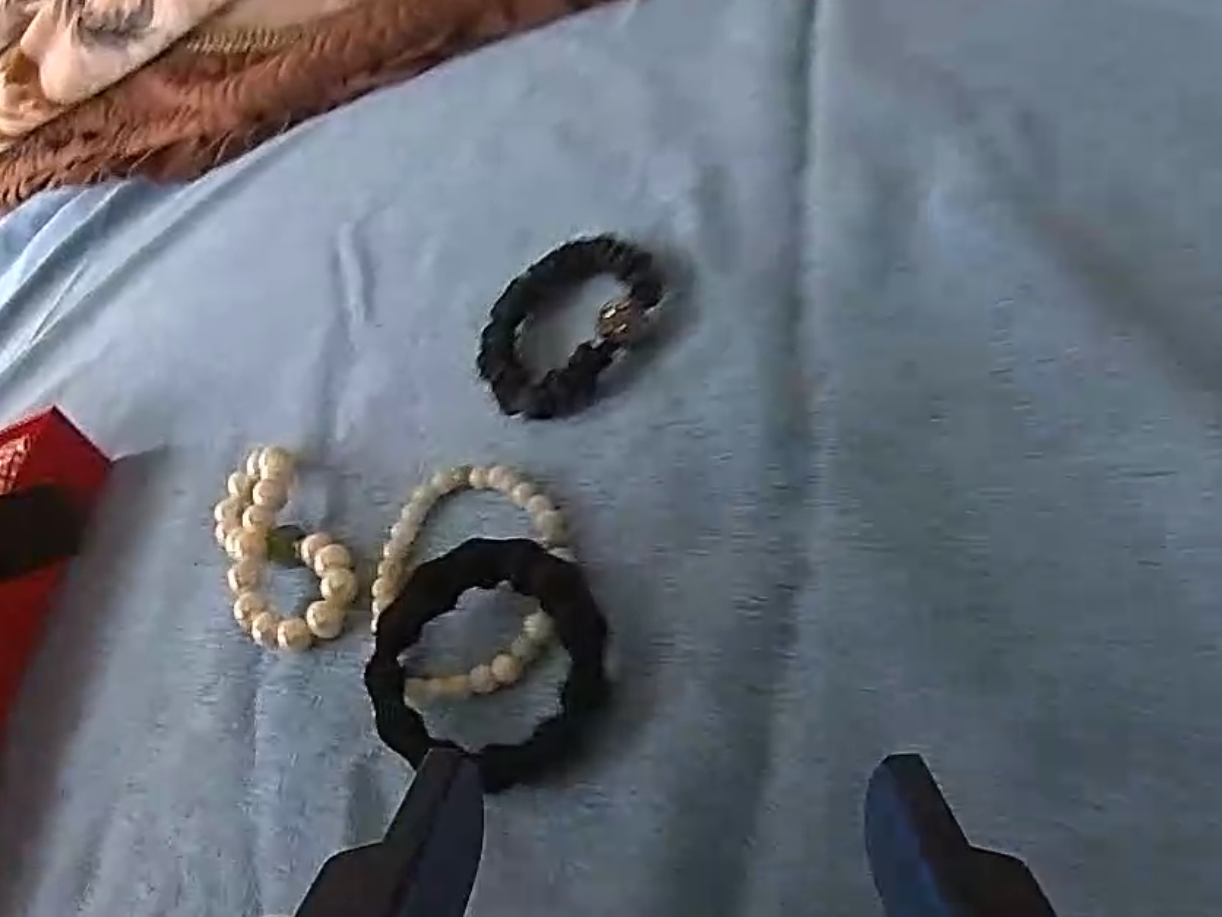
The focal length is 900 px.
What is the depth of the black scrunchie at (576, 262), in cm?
24.7
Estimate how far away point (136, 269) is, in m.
0.42
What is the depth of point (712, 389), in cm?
20.7
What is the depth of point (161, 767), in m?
0.21
